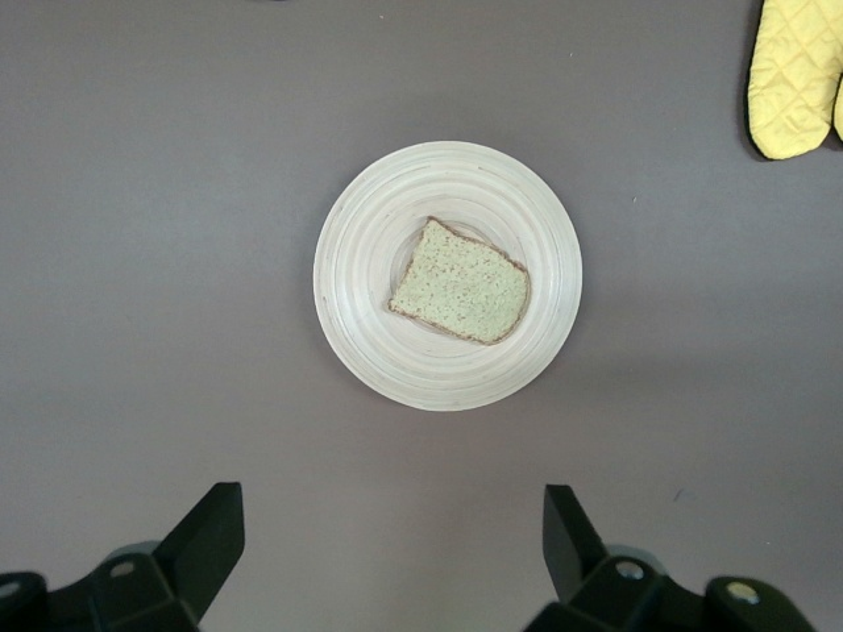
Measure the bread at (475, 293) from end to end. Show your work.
Physical size ≈ 14.2 cm
Edge pixels: (410, 263), (522, 315)
Apparent size = √((522 - 410)² + (315 - 263)²) = 123 px
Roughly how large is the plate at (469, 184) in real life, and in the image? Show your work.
Physical size ≈ 30.6 cm
Edge pixels: (447, 141), (447, 410)
Apparent size = 410 - 141 = 269 px
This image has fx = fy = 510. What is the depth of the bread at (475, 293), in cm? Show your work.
Depth = focal length × physical size / apparent size = 510 × 14.2 / 123 = 58.9 cm
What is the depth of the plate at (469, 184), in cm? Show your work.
Depth = focal length × physical size / apparent size = 510 × 30.6 / 269 = 58.0 cm
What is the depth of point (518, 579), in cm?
64.8
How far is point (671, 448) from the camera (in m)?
0.63
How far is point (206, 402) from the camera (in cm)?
61.7
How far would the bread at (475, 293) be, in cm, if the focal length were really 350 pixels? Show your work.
Depth = focal length × physical size / apparent size = 350 × 14.2 / 123 = 40.4 cm
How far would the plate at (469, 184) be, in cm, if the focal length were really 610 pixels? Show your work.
Depth = focal length × physical size / apparent size = 610 × 30.6 / 269 = 69.4 cm
